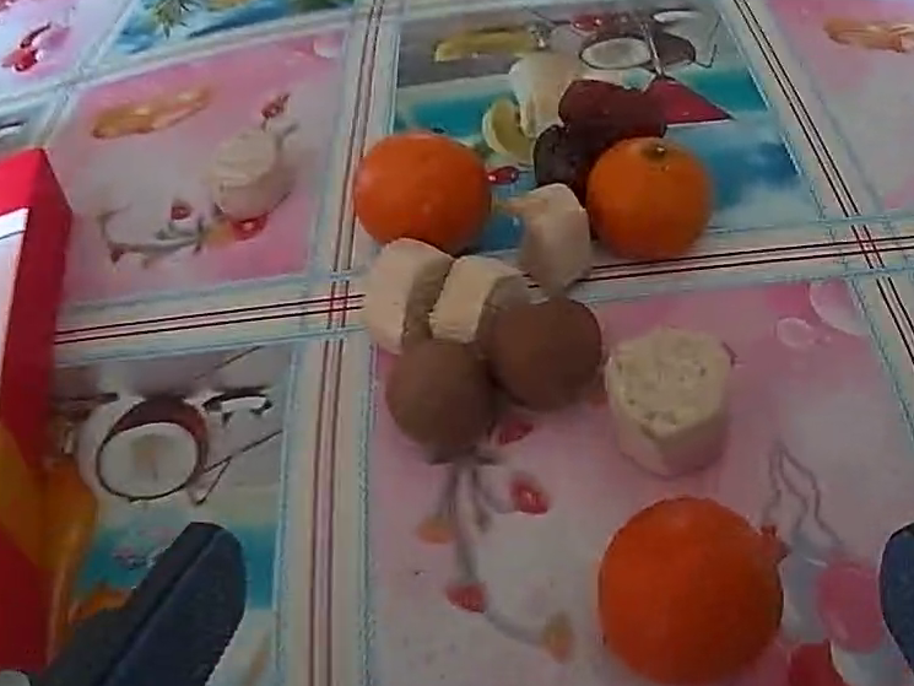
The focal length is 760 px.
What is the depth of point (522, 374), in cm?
15.5
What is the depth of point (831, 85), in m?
0.241
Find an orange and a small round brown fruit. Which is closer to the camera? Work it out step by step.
Orange: pixel (687, 584), depth ≈ 11.6 cm
Small round brown fruit: pixel (434, 390), depth ≈ 15.2 cm
Compare the depths: 11.6 < 15.2
Closer: orange
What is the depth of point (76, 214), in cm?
21.8
